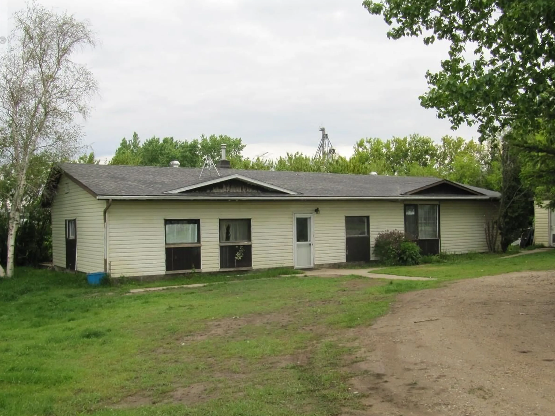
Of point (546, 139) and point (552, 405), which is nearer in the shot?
point (552, 405)

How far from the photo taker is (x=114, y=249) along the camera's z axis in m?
16.9

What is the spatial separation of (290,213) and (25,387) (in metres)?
14.1

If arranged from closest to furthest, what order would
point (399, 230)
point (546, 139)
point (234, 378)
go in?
1. point (234, 378)
2. point (546, 139)
3. point (399, 230)

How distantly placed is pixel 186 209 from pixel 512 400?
14.2 meters

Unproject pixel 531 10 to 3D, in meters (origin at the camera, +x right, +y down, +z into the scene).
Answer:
(3.10, -2.40, 7.09)

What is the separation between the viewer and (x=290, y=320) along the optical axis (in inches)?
375

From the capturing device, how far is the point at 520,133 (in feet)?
26.3

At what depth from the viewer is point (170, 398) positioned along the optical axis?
5.69 m

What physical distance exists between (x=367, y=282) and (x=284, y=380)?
880 cm

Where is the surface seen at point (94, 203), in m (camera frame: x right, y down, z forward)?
(-5.54, -0.14, 17.78)

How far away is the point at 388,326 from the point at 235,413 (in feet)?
11.9

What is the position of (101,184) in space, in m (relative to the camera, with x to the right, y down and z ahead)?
(-5.22, -0.69, 17.44)

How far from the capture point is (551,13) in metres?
7.06

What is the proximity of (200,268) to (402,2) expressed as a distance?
11432 millimetres

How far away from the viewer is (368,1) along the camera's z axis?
366 inches

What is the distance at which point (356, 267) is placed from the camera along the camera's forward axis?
66.3ft

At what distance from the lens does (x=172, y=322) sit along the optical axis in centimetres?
994

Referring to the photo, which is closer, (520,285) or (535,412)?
(535,412)

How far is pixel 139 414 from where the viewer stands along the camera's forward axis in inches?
202

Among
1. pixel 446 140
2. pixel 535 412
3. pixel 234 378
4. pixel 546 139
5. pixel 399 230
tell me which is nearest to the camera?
pixel 535 412

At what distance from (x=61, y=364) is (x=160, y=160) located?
2330 inches

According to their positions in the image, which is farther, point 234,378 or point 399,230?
point 399,230
